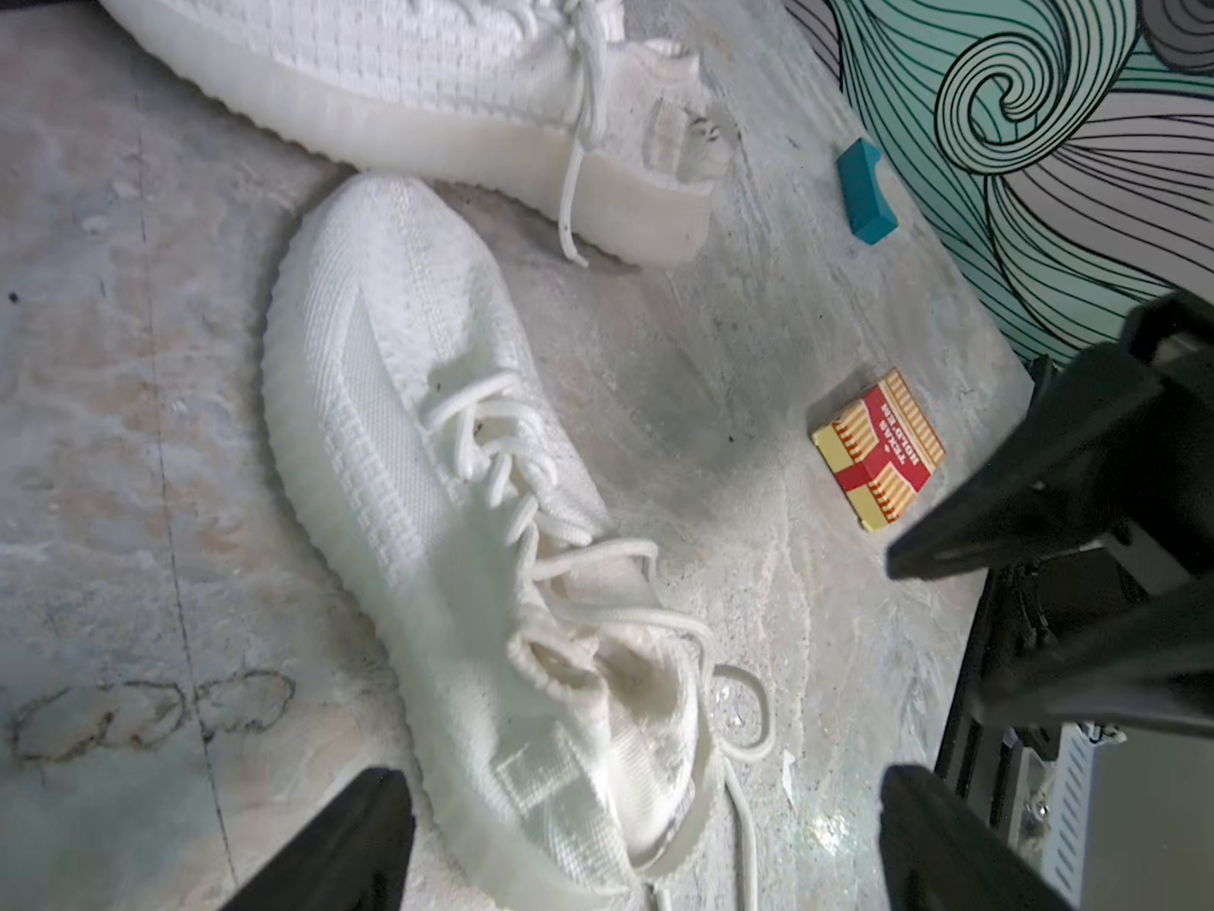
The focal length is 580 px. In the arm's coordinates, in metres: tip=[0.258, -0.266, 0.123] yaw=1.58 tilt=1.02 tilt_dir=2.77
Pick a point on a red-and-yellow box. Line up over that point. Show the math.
Red-and-yellow box: pixel (880, 445)
Spot straight below the gripper: (493, 782)
Error right in the picture ≈ 0.231 m
Error up in the picture ≈ 0.166 m
Picture right, in the arm's axes = (cos(yaw), sin(yaw)) = (cos(1.58), sin(1.58)) = (-0.009, 1.000)
Picture up, in the arm's axes = (-sin(yaw), cos(yaw)) = (-1.000, -0.009)
Move = error right × picture right + error up × picture up = 0.231 × (-0.009, 1.000) + 0.166 × (-1.000, -0.009) = (-0.168, 0.230) m
New position = tip + move = (0.258, -0.266) + (-0.168, 0.230) = (0.090, -0.036) m
Distance to move = √((-0.168)² + 0.230²) = 0.285 m
Lined up before moving (within 0.02 m)? 0.285 ≥ 0.02, so no
